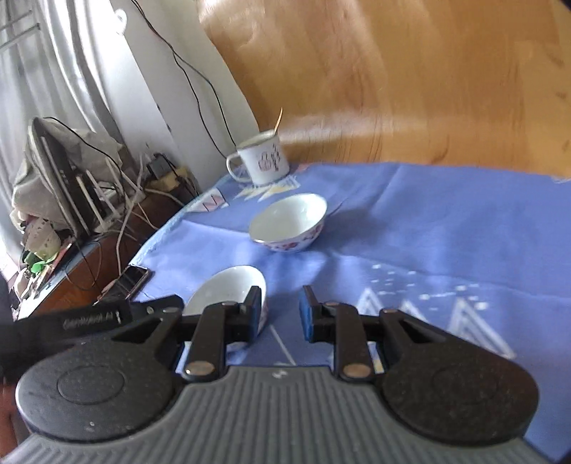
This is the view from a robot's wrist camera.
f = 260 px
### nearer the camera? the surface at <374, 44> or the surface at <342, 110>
The surface at <374, 44>

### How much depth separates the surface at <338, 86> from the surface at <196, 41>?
9.4 cm

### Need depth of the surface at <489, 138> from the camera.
31.2 cm

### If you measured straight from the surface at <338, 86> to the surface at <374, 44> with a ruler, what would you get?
11.8 cm

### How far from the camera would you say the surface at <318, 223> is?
29.0 cm

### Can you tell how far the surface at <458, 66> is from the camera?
28.7 cm

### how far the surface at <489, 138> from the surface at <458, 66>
12.6 cm

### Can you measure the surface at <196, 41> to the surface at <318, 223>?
60.9 cm

